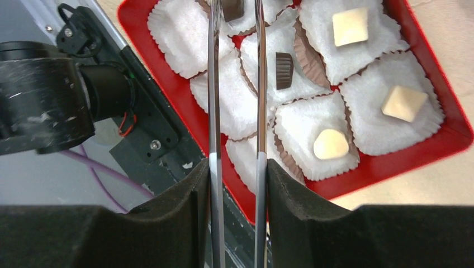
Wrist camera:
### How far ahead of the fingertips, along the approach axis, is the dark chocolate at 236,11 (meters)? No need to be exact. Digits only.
0.16

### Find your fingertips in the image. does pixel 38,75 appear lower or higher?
higher

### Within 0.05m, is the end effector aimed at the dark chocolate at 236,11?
yes

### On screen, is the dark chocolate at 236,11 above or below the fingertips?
above

